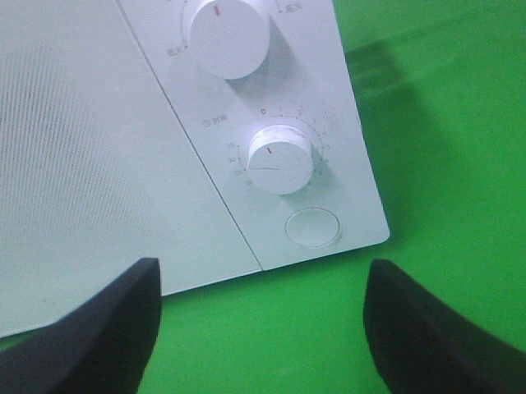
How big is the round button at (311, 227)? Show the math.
Actual span: about 3.5 cm
Opposite edges: (285, 227), (339, 227)
Span in the image = 339 - 285 = 54 px
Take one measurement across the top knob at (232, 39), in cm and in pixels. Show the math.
Actual span: about 3.7 cm
Opposite edges: (186, 39), (269, 39)
Span in the image = 269 - 186 = 83 px
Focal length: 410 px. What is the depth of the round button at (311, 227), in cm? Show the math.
Distance = focal length * actual span / span in the image = 410 * 3.5 / 54 = 26.6 cm
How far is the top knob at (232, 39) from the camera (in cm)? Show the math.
Distance = focal length * actual span / span in the image = 410 * 3.7 / 83 = 18.3 cm
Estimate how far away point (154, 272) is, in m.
0.109
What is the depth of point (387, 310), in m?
0.100
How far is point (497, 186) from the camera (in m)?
0.290
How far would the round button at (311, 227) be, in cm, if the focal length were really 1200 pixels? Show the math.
Distance = focal length * actual span / span in the image = 1200 * 3.5 / 54 = 77.8 cm
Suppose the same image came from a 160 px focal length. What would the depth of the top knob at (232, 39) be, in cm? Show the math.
Distance = focal length * actual span / span in the image = 160 * 3.7 / 83 = 7.1 cm
